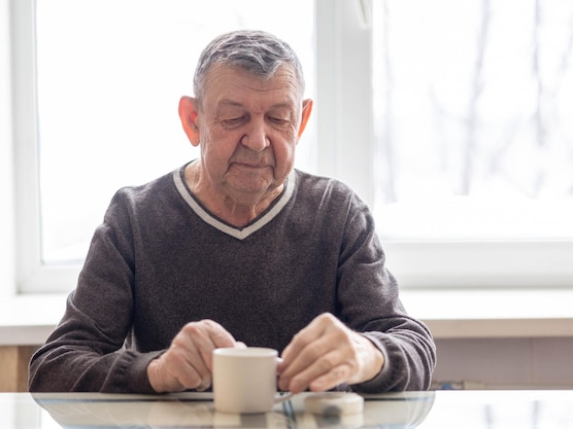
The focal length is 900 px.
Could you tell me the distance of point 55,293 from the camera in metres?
2.27

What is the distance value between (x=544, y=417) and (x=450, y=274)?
128 cm

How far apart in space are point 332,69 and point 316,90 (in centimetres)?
6

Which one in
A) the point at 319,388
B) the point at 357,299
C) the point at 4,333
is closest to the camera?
the point at 319,388

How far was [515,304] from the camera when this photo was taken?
2.03m

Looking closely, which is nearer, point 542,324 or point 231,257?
point 231,257

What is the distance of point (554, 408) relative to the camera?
104 centimetres

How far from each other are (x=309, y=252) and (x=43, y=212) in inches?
40.0

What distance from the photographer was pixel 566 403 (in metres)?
1.07

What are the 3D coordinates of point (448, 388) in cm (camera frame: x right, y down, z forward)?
(36, 39, 200)

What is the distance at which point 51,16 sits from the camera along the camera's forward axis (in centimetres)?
228

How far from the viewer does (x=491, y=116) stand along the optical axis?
2279mm

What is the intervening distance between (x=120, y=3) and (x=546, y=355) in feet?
4.38

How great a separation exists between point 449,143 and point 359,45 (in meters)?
0.34

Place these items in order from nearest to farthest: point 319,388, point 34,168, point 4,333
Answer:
point 319,388 → point 4,333 → point 34,168

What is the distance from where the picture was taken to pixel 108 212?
1544 millimetres

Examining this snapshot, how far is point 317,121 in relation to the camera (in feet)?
7.41

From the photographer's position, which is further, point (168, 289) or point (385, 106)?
point (385, 106)

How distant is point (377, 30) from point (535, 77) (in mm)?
416

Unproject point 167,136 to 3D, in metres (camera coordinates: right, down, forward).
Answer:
(-0.30, -0.20, 2.29)

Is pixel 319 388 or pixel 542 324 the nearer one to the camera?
pixel 319 388

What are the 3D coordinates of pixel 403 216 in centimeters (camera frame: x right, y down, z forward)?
(30, 1, 230)

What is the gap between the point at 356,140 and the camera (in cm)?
226
